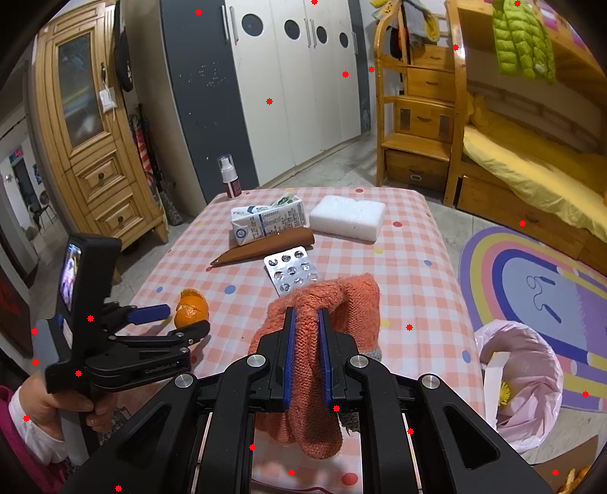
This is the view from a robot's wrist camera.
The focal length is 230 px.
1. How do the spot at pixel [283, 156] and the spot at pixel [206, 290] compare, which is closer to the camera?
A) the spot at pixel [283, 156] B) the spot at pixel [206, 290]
B) the spot at pixel [206, 290]
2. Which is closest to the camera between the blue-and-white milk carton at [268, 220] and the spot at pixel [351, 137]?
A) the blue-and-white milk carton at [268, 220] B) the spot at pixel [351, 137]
A) the blue-and-white milk carton at [268, 220]
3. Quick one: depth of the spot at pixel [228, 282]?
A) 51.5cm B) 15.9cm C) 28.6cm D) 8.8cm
C) 28.6cm
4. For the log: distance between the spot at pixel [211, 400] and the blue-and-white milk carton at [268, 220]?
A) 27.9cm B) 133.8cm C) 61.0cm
A) 27.9cm
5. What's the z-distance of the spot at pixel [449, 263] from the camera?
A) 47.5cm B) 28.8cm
B) 28.8cm
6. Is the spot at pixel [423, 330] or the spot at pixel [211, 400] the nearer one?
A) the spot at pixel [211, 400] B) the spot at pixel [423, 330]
A) the spot at pixel [211, 400]
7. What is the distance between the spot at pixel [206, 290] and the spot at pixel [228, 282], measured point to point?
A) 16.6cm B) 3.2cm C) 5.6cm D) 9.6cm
B) 3.2cm
